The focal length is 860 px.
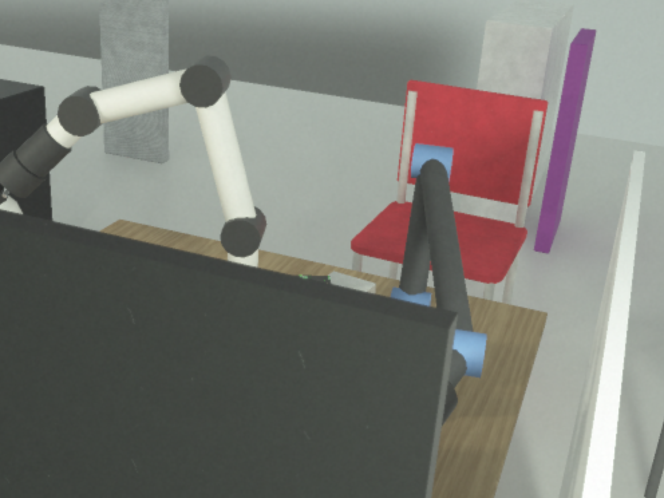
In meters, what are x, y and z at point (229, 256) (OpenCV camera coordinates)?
(-0.190, 0.014, 1.595)

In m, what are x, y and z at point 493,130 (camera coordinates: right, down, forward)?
(0.479, -0.352, 2.562)

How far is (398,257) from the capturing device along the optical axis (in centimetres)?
238.0

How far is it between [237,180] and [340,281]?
12.57 inches

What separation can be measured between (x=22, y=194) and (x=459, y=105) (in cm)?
141.9

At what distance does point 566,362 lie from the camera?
2.820m

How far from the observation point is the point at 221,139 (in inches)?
58.87

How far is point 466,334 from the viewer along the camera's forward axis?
1.058 metres

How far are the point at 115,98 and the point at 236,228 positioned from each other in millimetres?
311

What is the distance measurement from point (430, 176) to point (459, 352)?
14.05 inches

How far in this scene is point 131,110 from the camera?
4.955 feet

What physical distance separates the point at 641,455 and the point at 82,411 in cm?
215.1

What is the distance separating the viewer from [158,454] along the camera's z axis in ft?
1.733

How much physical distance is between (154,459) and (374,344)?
0.176 m

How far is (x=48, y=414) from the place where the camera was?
0.550 meters

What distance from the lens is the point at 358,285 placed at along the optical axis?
5.569 ft

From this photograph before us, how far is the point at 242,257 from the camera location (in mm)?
1581

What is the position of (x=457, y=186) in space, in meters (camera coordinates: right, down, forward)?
(0.387, -0.193, 2.667)
